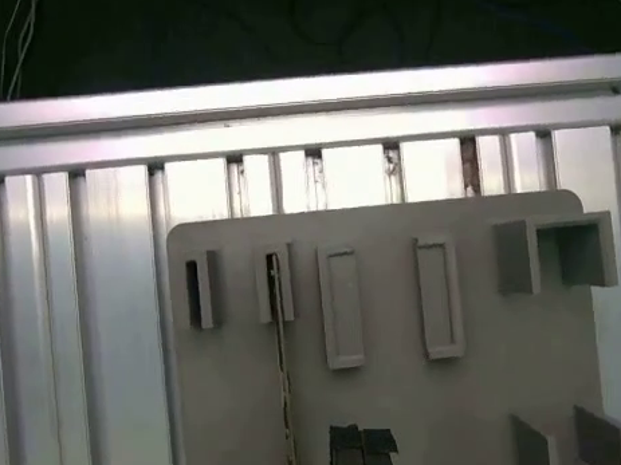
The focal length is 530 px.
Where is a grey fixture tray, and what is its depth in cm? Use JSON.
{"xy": [440, 316], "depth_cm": 25.2}
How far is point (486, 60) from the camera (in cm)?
112.2
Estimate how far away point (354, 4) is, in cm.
111.2
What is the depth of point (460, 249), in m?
0.263
